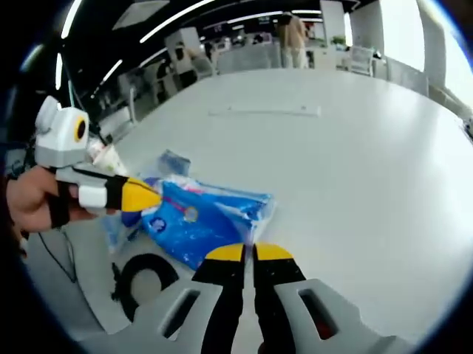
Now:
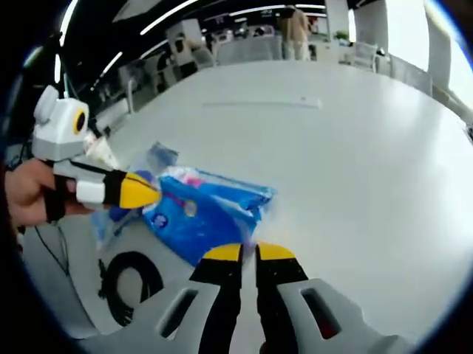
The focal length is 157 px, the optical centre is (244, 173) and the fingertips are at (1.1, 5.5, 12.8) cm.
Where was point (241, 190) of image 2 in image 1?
[241, 198]
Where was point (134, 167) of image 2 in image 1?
[144, 174]
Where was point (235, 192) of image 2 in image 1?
[235, 199]
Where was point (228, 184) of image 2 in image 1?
[228, 193]
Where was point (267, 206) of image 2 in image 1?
[264, 211]
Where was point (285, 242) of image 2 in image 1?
[285, 243]
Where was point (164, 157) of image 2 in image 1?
[176, 165]
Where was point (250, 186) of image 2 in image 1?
[250, 194]
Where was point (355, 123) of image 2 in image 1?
[352, 129]
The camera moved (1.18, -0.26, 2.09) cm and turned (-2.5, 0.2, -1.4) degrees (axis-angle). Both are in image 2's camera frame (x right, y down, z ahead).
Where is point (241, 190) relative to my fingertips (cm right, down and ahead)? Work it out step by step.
Match in image 1: (241, 198)
Lens distortion: small
With the camera's turn undone = (241, 198) rotated by (2.5, -0.2, 1.4) degrees = (240, 191)
Parallax in x = 240 - 241 = -1 px, too small to triangulate
Estimated depth: about 16.8 cm
Right of the camera = (x - centre x) * depth / focal length = (241 - 244) * 16.8 / 157 = -0.3 cm
Down from the camera = (y - centre y) * depth / focal length = (190 - 173) * 16.8 / 157 = 1.8 cm
From the fingertips = (right, down, depth) - fingertips = (-0.3, 1.8, 16.8) - (1.1, 5.5, 12.8) = (-1.4, -3.7, 4.0) cm
Between the fingers? no
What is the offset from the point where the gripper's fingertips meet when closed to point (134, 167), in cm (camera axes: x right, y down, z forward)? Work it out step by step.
Match in image 1: (144, 174)
Lens distortion: too large to triangulate
Estimated depth: about 25.1 cm
Right of the camera: about -21.5 cm
Down from the camera: about -1.2 cm
From the fingertips = (right, down, depth) - fingertips = (-21.5, -1.2, 25.1) - (1.1, 5.5, 12.8) = (-22.6, -6.7, 12.3) cm
Between the fingers? no
